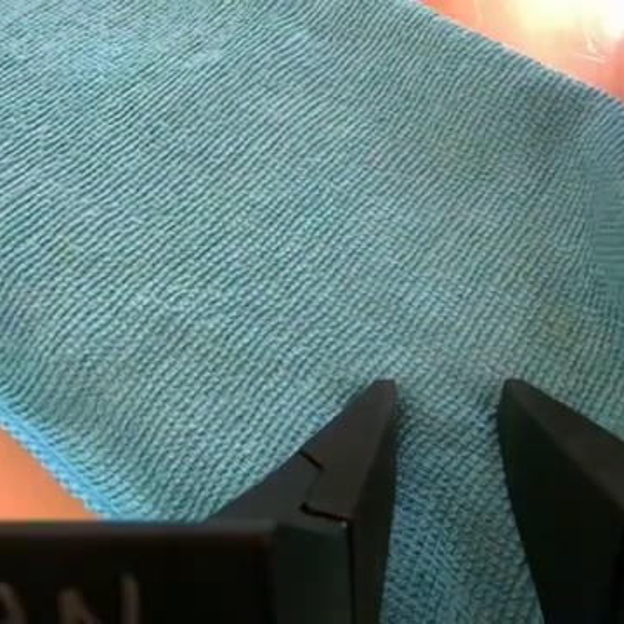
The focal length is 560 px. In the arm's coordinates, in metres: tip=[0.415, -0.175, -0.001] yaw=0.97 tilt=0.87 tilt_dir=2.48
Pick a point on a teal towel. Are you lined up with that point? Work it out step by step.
Teal towel: pixel (205, 210)
Where the gripper would land if it went straight down: (445, 414)
Offset right in the image ≈ -0.052 m
Offset up in the image ≈ 0.044 m
Image right, in the arm's axes = (cos(yaw), sin(yaw)) = (cos(0.97), sin(0.97)) = (0.565, 0.825)
Image up, in the arm's axes = (-sin(yaw), cos(yaw)) = (-0.825, 0.565)
Move = offset right * image right + offset up * image up = -0.052 * (0.565, 0.825) + 0.044 * (-0.825, 0.565) = (-0.066, -0.018) m
New position = tip + move = (0.415, -0.175) + (-0.066, -0.018) = (0.349, -0.193) m
Distance to move = sqrt((-0.066)^2 + (-0.018)^2) = 0.068 m
Lined up (within 0.02 m)? 0.068 >= 0.02, so no
